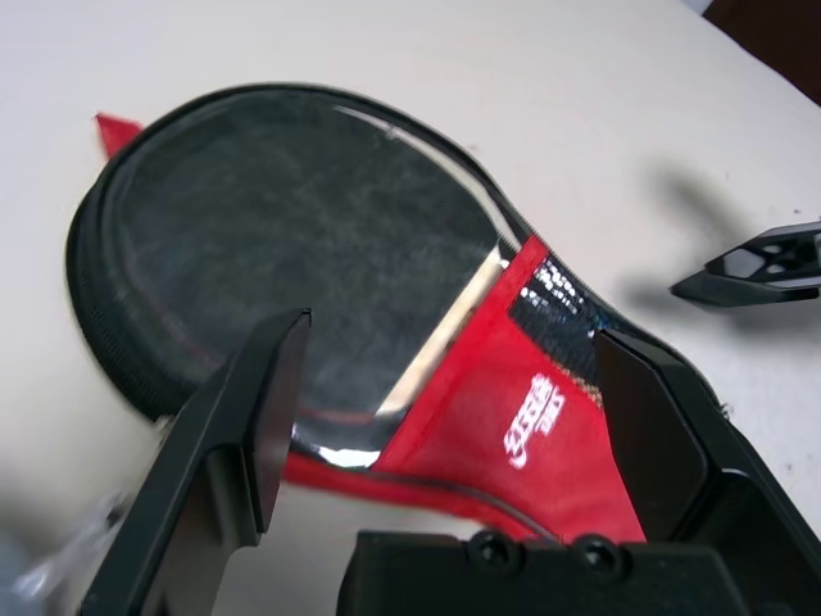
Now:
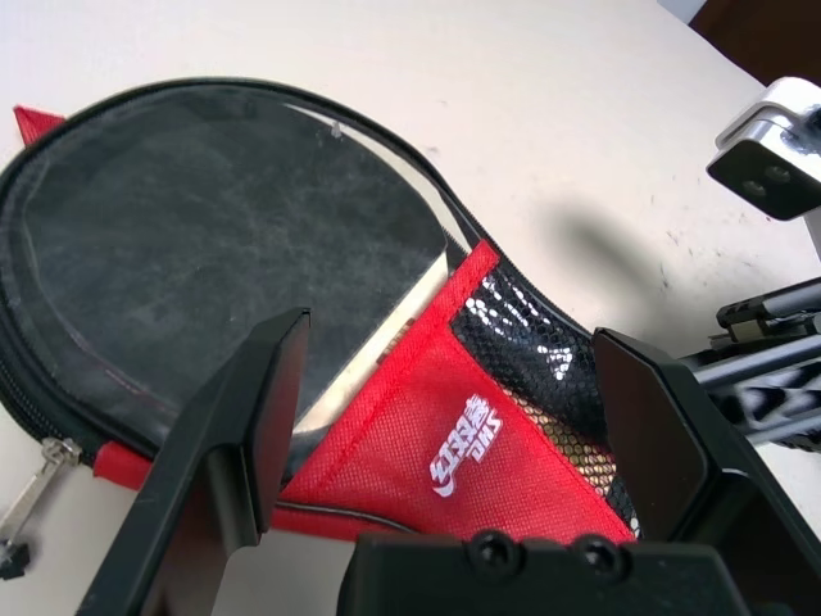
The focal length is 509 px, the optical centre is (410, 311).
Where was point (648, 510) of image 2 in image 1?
on the gripper
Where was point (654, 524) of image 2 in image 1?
on the gripper
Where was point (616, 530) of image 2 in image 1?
hidden
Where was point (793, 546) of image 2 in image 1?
on the gripper
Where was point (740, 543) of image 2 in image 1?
on the gripper
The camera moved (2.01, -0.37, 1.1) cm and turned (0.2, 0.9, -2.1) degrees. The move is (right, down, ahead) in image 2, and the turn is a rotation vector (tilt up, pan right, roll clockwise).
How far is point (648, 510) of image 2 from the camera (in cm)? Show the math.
Match in image 1: it moves with the camera, so can't triangulate
Estimated depth ≈ 9.6 cm
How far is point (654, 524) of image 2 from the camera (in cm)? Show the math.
Match in image 1: it moves with the camera, so can't triangulate
Estimated depth ≈ 9.3 cm
